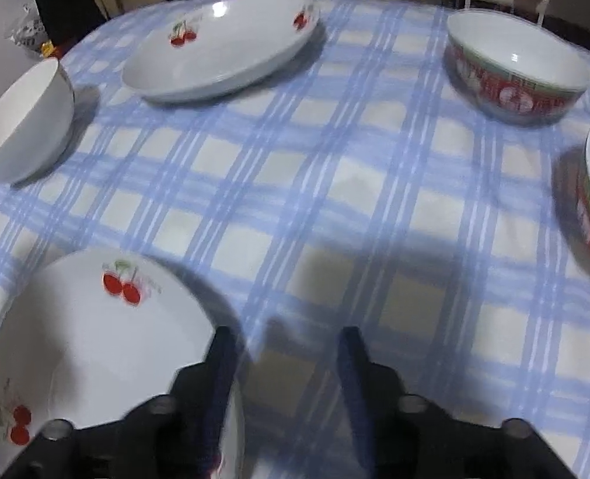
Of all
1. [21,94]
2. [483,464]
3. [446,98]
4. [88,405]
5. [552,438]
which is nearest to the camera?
[483,464]

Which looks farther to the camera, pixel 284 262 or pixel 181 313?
pixel 284 262

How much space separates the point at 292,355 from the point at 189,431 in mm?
105

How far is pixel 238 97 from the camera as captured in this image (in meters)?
0.261

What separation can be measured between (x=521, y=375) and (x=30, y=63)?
142.7 cm

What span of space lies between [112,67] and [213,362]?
0.392 metres

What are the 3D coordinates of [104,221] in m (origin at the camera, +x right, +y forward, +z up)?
(-0.135, 0.231, 0.013)

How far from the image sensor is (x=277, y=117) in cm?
24.7

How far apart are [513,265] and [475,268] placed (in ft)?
0.078

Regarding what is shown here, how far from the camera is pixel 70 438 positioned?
6.0cm

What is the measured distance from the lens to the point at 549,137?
20.3cm

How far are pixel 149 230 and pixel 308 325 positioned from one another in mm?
121

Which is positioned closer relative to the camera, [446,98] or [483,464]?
[483,464]

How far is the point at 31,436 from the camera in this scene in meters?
0.165

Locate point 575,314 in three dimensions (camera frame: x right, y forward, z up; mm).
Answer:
(154, 150, -40)

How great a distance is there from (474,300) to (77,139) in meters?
0.347

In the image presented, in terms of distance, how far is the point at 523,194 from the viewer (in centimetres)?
18.8

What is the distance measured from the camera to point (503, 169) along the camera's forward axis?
0.199 m

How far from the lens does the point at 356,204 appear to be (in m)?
0.202

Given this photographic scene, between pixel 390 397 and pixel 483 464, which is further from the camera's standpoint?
pixel 390 397

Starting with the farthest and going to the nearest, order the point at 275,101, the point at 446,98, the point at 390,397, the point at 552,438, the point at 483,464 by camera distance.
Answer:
the point at 275,101, the point at 446,98, the point at 552,438, the point at 390,397, the point at 483,464

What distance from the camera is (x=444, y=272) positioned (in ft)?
0.586

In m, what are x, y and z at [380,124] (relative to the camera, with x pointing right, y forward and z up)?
(0.056, 0.222, 0.075)
